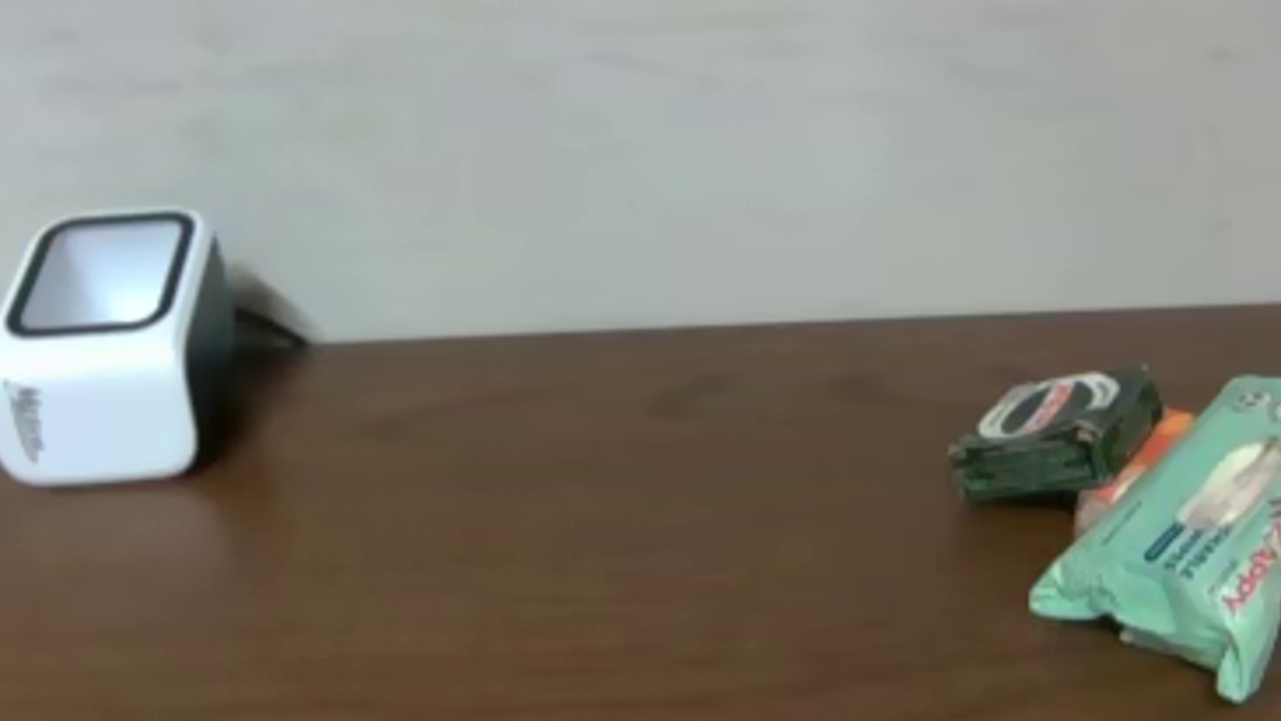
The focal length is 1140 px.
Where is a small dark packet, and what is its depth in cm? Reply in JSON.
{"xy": [1065, 428], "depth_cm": 42.4}
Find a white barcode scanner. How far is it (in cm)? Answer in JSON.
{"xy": [117, 323], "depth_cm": 47.9}
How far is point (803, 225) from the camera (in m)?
0.57
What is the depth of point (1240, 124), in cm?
54.6
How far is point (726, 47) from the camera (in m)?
0.53
